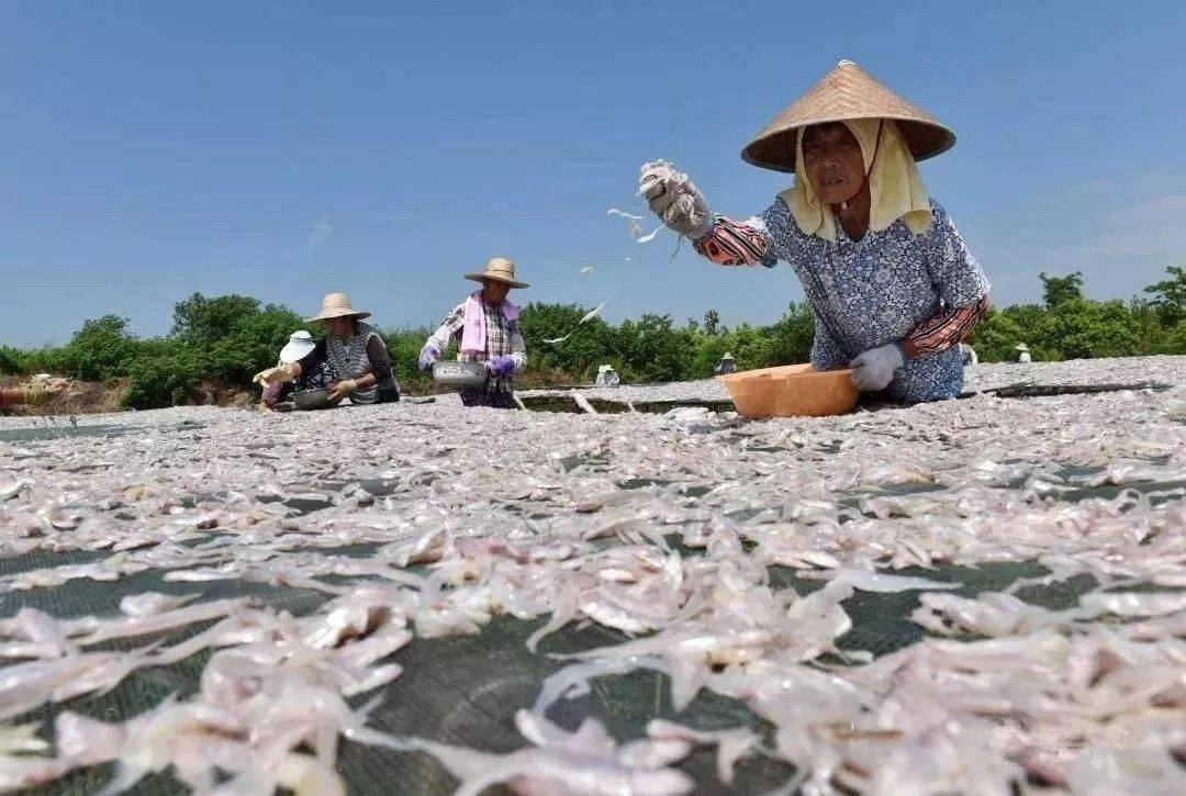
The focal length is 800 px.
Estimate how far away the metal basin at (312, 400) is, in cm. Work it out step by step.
Edges: (293, 401), (328, 398)
Real size ≈ 36.7 cm
Size in the image = √((328 − 293)² + (401 − 398)²) = 35 px
Depth = focal length × real size / size in the image = 800 × 36.7 / 35 = 838.9 cm
